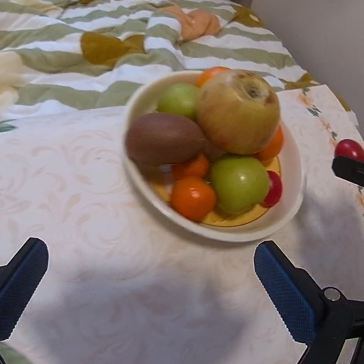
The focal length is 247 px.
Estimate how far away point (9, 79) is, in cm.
49.6
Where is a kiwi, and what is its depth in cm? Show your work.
Location: (163, 139)
Endpoints: (125, 139), (205, 139)
Apparent size = 205 − 125 = 80 px
Real size ≈ 6.3 cm
Depth = focal length × real size / apparent size = 247 × 6.3 / 80 = 19.5 cm
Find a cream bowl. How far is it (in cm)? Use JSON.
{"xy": [293, 182], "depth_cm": 23.4}
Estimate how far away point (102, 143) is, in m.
0.249
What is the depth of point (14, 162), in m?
0.222
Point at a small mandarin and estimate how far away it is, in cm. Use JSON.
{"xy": [191, 198], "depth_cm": 18.9}
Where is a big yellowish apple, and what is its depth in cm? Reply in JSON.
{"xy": [238, 111], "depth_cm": 16.6}
